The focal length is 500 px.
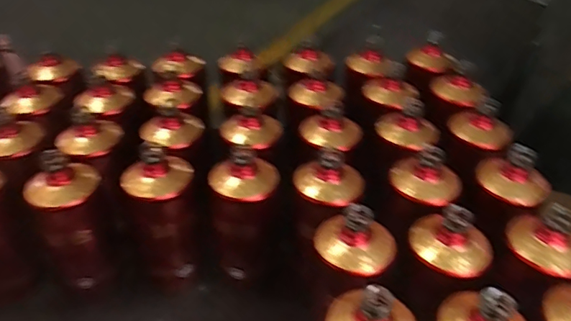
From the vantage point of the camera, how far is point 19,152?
0.620 metres

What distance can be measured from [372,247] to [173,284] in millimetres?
288

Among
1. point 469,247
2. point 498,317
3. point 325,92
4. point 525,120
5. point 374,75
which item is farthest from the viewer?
point 525,120

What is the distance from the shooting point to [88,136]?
0.628 metres

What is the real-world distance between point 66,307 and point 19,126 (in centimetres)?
23.5

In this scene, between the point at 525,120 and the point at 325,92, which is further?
the point at 525,120

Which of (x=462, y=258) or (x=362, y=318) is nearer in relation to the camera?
(x=362, y=318)

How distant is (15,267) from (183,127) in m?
0.262

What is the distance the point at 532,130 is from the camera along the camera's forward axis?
1252mm

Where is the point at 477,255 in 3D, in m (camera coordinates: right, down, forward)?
(0.184, 0.091, 0.477)

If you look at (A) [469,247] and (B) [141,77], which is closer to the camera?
(A) [469,247]

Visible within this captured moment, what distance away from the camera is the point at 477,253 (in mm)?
478

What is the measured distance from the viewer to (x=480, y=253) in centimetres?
47.7

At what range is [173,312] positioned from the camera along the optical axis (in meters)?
0.652

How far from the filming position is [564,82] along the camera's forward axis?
3.940 ft

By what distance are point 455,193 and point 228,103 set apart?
0.326 meters

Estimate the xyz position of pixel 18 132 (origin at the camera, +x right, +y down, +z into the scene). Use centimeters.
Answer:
(-33.4, -3.6, 62.5)

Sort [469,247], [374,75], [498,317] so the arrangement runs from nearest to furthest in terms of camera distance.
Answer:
[498,317] < [469,247] < [374,75]

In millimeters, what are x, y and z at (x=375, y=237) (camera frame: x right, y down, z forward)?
(88, 75, 491)

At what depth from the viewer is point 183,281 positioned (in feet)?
2.122

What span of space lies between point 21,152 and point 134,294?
0.736ft

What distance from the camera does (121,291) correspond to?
2.071ft

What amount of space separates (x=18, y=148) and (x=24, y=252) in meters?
0.128
